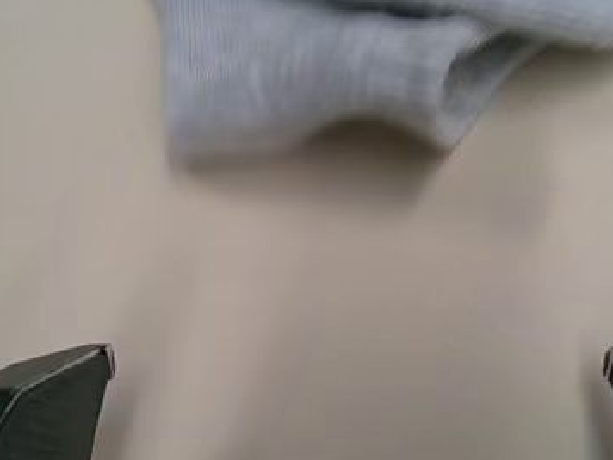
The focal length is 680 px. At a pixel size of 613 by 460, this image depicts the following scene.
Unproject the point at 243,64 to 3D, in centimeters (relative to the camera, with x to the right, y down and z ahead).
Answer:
(-1.4, -3.5, 15.1)

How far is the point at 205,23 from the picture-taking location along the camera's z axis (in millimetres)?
167

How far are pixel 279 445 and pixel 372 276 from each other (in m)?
0.04

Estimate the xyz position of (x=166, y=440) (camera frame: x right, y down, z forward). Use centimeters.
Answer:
(-2.4, 3.5, 11.1)

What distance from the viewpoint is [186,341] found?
0.12 metres

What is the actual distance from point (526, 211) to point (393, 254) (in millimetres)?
26

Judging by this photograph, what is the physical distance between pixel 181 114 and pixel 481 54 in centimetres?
6.4

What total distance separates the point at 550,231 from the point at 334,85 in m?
0.05

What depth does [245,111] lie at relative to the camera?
0.463 ft

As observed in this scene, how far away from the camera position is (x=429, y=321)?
0.12 m

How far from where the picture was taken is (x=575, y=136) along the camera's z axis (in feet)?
0.43

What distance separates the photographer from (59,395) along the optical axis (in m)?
0.08

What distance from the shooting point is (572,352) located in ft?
0.36

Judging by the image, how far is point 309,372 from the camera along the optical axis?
11.5cm

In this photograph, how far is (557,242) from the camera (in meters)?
0.12

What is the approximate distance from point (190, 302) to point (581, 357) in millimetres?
70

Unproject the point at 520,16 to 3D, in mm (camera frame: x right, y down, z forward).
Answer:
(42, -41, 134)
